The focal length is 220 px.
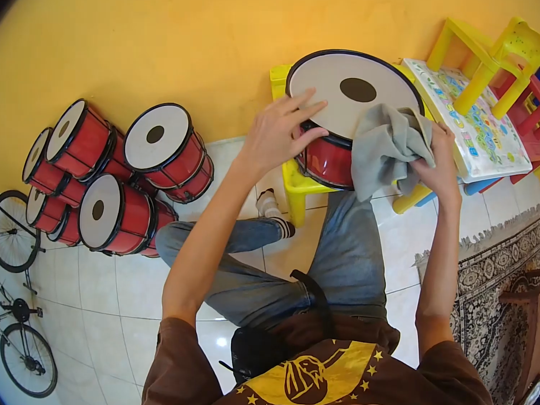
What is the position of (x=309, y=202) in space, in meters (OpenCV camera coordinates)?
(0.153, 0.000, 0.848)

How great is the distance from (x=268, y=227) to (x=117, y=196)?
506 millimetres

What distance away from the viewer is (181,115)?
2.131 ft

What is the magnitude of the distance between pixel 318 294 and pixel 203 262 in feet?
0.857

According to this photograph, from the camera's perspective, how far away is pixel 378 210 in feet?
2.787

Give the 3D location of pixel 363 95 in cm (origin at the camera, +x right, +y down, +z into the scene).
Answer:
(16.7, -19.8, 34.3)

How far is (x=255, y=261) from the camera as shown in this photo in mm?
827

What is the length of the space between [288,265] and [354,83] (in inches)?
28.49

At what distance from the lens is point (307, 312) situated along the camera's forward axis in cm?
39.8

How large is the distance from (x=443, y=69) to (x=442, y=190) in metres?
0.698

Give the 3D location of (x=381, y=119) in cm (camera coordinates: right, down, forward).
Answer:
(16.9, -13.1, 29.3)

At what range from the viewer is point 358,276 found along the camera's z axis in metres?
0.457

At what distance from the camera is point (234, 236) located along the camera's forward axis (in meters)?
0.656

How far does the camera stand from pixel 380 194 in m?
0.835

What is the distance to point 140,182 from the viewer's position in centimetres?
83.9

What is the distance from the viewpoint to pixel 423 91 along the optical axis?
0.536 meters
